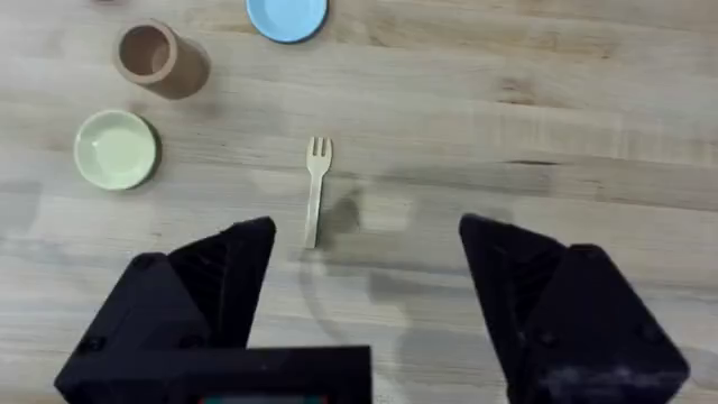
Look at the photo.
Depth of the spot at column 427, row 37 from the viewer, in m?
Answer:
From the viewpoint of this photo, the spot at column 427, row 37 is 0.416 m away.
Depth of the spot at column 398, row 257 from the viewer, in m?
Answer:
From the viewpoint of this photo, the spot at column 398, row 257 is 0.414 m away.
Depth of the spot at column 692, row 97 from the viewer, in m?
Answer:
From the viewpoint of this photo, the spot at column 692, row 97 is 0.416 m away.
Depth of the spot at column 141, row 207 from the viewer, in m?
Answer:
From the viewpoint of this photo, the spot at column 141, row 207 is 0.414 m away.
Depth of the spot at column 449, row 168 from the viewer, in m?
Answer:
From the viewpoint of this photo, the spot at column 449, row 168 is 0.415 m away.
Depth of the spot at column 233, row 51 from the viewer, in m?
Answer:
From the viewpoint of this photo, the spot at column 233, row 51 is 0.416 m away.
